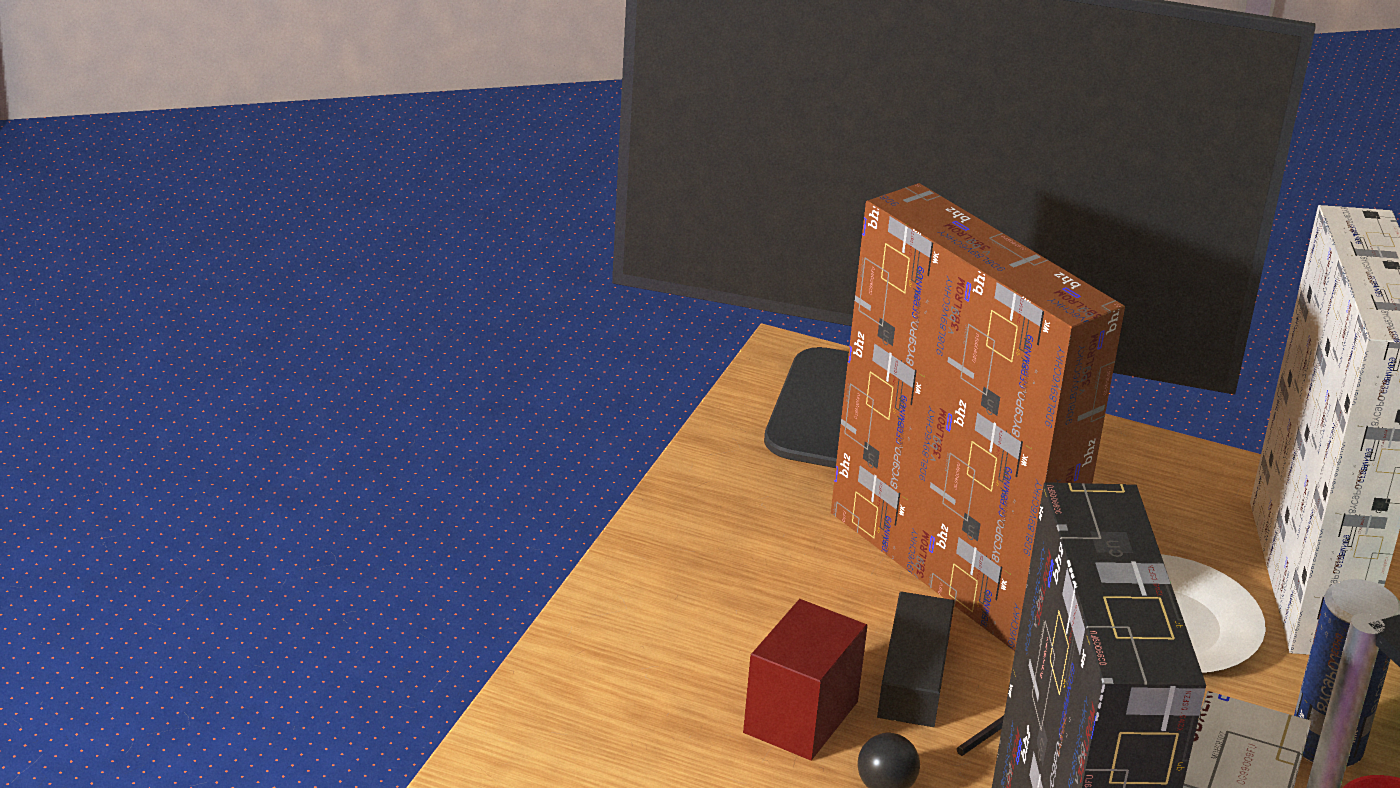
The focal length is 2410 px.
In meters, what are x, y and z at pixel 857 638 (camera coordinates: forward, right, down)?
(1.684, 0.110, 0.170)

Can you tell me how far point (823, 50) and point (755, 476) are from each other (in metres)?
0.349

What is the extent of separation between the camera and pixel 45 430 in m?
3.053

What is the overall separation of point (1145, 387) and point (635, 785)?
5.907 feet

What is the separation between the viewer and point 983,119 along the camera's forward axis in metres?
1.873

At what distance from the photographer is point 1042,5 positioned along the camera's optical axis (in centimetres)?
181.3

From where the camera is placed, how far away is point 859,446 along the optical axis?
186.9cm

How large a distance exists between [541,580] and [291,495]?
34.7 centimetres

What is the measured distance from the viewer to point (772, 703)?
1.671 m

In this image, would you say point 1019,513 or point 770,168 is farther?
point 770,168

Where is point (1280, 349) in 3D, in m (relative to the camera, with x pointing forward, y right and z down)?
(3.409, 0.819, -0.063)

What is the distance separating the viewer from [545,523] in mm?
2954

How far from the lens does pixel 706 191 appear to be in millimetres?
1965

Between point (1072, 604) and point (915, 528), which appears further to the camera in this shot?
point (915, 528)

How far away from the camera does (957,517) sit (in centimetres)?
180.0

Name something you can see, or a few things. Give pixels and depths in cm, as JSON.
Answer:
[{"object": "ball", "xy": [888, 762], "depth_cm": 162.8}, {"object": "block", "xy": [916, 659], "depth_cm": 172.7}]

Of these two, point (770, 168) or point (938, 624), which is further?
point (770, 168)

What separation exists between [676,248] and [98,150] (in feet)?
6.317
